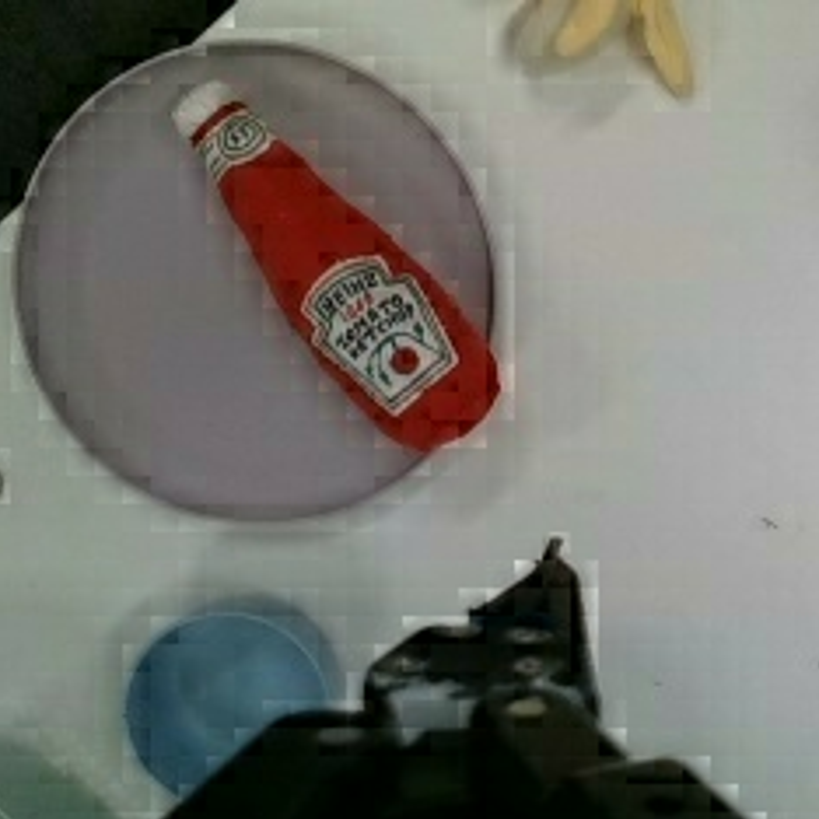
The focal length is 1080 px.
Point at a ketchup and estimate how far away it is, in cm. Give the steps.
Position in the image: (344, 292)
Edge pixels: (176, 122), (475, 421)
Size in pixels = √((475 - 176)² + (421 - 122)²) = 423 px
Actual size ≈ 20.7 cm
Depth = focal length × actual size / size in pixels = 1080 × 20.7 / 423 = 52.9 cm
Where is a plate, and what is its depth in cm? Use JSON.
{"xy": [110, 351], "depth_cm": 52.5}
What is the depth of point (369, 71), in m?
0.54
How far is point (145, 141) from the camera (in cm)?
52.8
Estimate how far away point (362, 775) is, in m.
0.10
